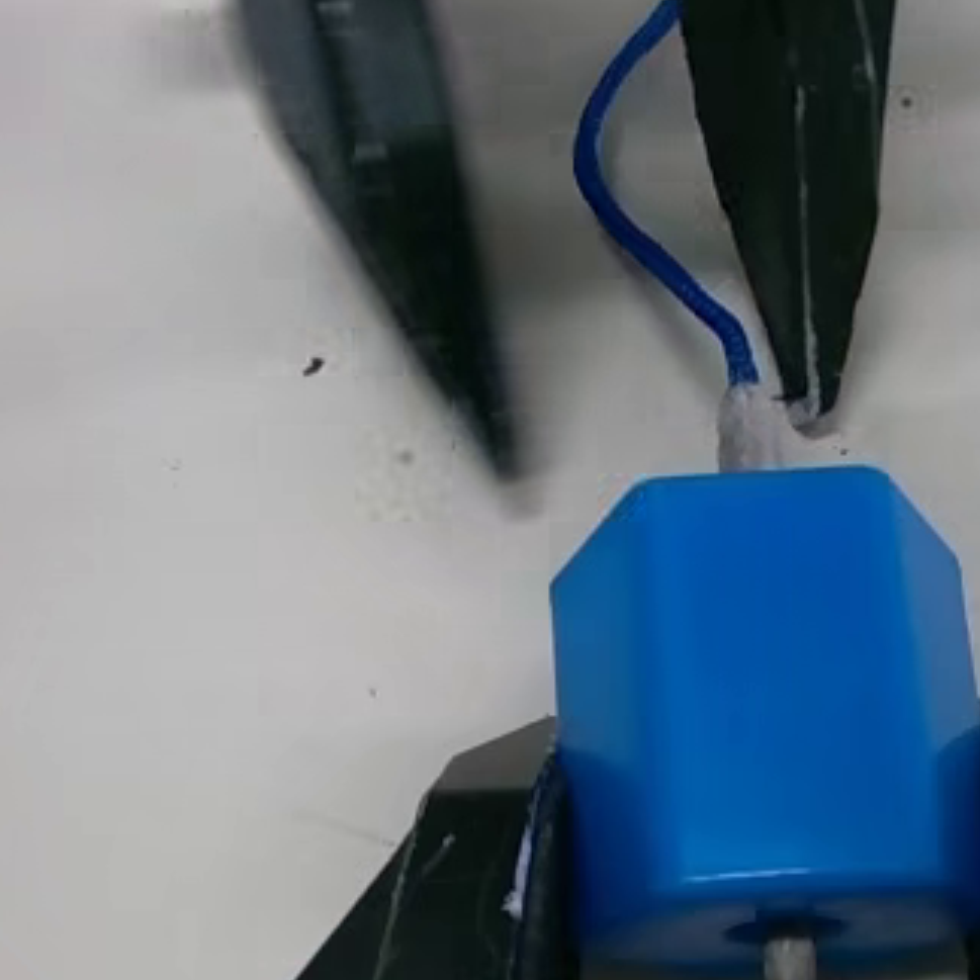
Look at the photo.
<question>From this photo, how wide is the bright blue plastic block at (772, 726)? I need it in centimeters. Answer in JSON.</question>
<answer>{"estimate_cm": 3.0}</answer>
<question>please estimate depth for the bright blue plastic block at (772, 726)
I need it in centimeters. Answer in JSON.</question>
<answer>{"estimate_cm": 7.7}</answer>
